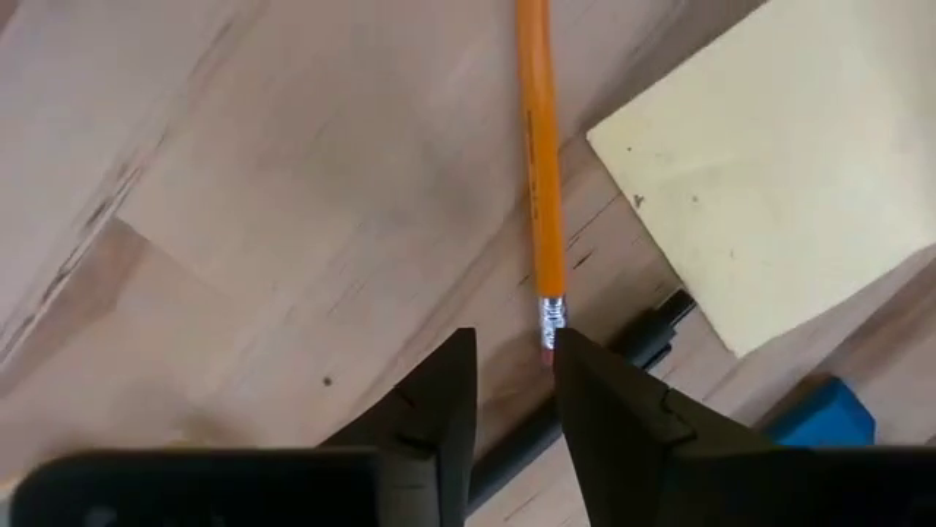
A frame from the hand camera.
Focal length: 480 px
Does the dark pen at pixel x=642, y=335 fall outside a 80 millimetres radius around the gripper's fingertips?
Answer: no
In the picture, would the dark pen at pixel x=642, y=335 be moved right or left to get to the blue block at pixel x=827, y=415?
Answer: right
If the robot picked up the dark pen at pixel x=642, y=335 and carried it over to the blue block at pixel x=827, y=415, would it move up or down in the image?
Answer: down
